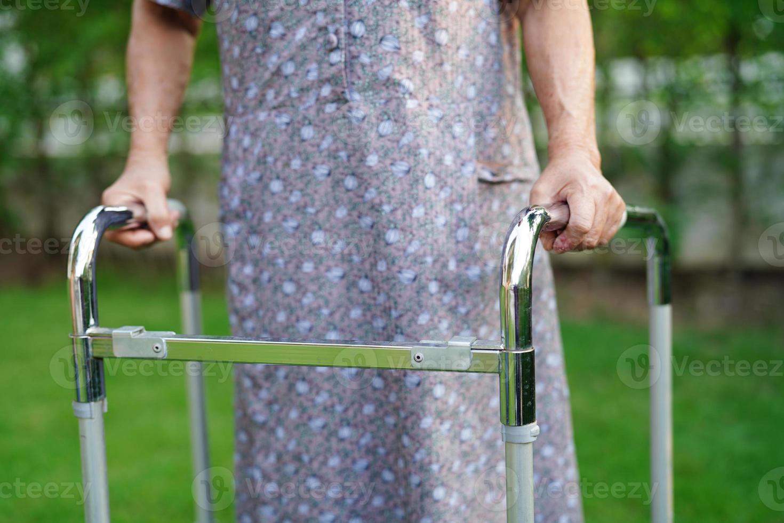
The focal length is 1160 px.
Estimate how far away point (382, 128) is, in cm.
132.6
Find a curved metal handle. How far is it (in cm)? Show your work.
Position in the image: (87, 283)
Edges: (76, 399), (136, 206)
Size in pixels = sqrt((136 - 76)^2 + (399 - 206)^2) = 202 px
Actual size ≈ 21.6 cm
Depth = focal length * actual size / size in pixels = 1160 * 21.6 / 202 = 124.0 cm
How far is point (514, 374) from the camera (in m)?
1.111
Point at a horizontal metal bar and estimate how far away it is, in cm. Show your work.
Position in the image: (303, 353)
Edges: (93, 343), (497, 359)
Size in pixels = sqrt((497 - 93)^2 + (359 - 343)^2) = 404 px
Actual size ≈ 40.5 cm
Depth = focal length * actual size / size in pixels = 1160 * 40.5 / 404 = 116.3 cm
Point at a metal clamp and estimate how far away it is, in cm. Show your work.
Position in the image: (138, 342)
Edges: (111, 340), (165, 344)
Size in pixels = sqrt((165 - 111)^2 + (344 - 340)^2) = 54 px
Actual size ≈ 5.7 cm
Depth = focal length * actual size / size in pixels = 1160 * 5.7 / 54 = 122.4 cm
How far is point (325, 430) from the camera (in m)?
1.413
